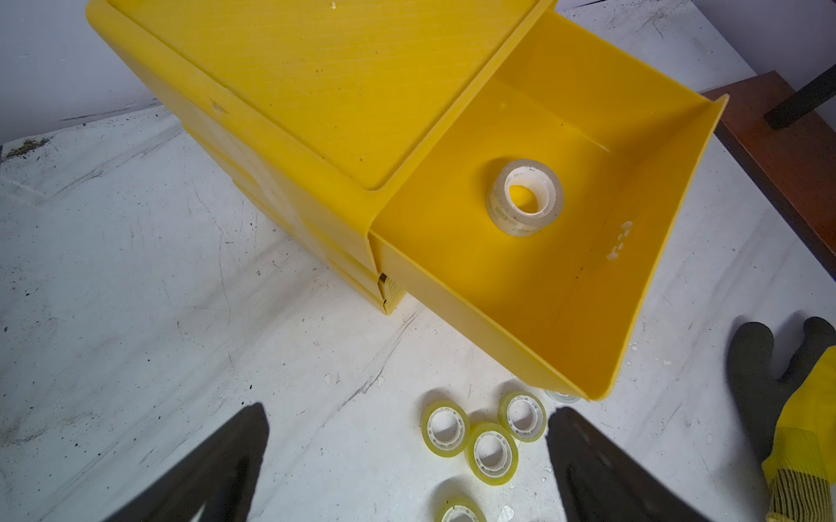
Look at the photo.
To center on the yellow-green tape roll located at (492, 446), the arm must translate right.
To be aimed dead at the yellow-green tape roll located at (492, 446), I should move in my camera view down.
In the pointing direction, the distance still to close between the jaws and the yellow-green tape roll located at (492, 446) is 4.7 inches.
